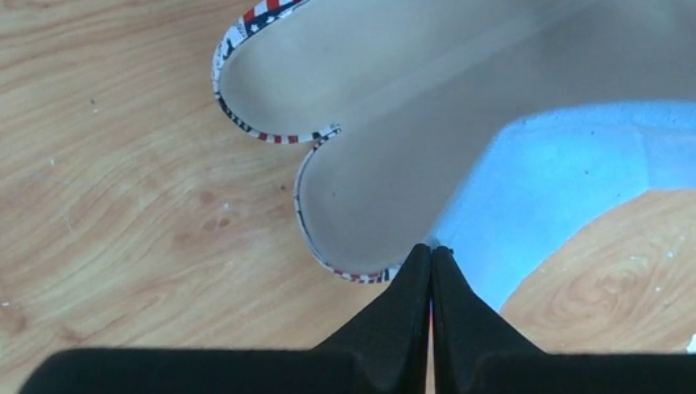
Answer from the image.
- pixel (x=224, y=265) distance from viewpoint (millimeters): 231
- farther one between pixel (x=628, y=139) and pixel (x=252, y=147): pixel (x=252, y=147)
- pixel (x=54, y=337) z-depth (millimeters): 240
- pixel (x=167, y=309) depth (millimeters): 236
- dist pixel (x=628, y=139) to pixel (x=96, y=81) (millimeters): 182
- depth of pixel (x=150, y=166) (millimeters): 223
